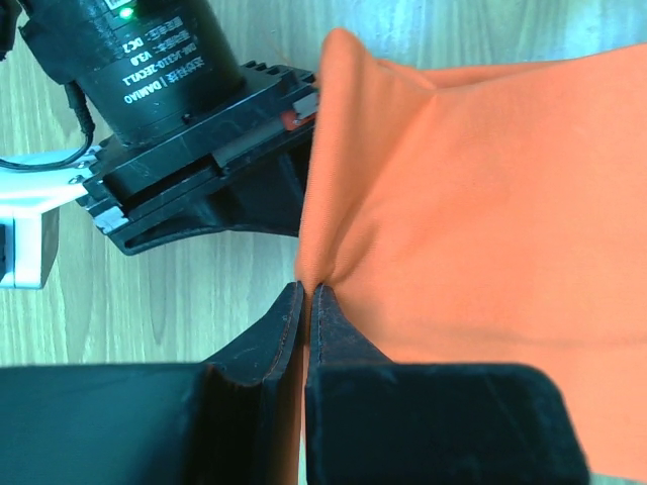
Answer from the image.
### Which of these two is further from the camera: the spot at [430, 275], the spot at [209, 51]?
The spot at [430, 275]

### Which of these two is further from the camera: the spot at [285, 311], the spot at [364, 295]?
The spot at [364, 295]

### Which of these two is further from the camera: the orange cloth at [475, 202], the spot at [33, 245]?
The orange cloth at [475, 202]

### How far is the orange cloth at [475, 202] from the spot at [209, 51], in centimetres?
13.4 cm

